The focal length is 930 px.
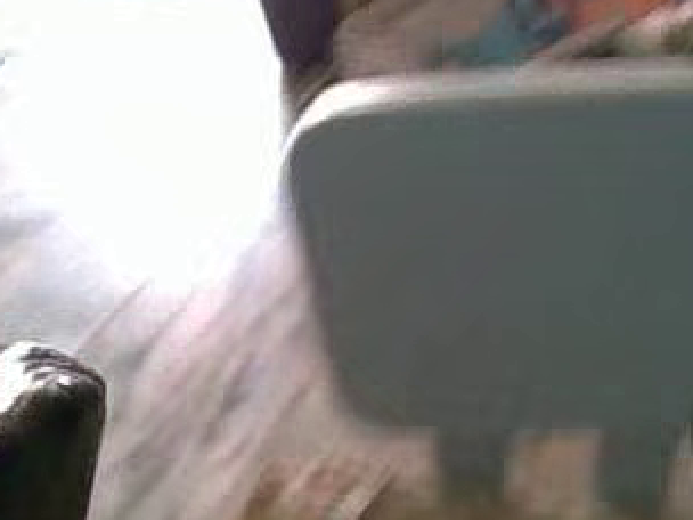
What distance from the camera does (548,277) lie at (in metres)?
0.455

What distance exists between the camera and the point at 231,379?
46.39 inches

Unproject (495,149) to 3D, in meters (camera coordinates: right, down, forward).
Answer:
(0.068, -0.049, 0.428)

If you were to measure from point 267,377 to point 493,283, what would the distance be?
29.61 inches

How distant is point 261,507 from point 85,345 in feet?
2.624

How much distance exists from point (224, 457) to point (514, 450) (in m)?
0.631

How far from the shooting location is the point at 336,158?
17.03 inches

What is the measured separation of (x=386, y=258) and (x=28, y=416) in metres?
0.373

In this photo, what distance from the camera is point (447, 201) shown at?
43.9 cm

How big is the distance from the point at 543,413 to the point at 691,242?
118 mm

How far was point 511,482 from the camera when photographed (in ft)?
1.695

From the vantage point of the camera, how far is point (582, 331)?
1.536 ft

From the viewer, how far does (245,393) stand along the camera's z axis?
1156 millimetres

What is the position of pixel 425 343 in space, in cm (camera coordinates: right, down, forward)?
(4.0, 4.3, 47.4)

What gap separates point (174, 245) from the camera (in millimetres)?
1398

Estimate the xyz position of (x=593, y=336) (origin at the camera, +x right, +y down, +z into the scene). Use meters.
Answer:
(0.125, 0.039, 0.469)

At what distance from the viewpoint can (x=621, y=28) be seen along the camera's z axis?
4.035ft
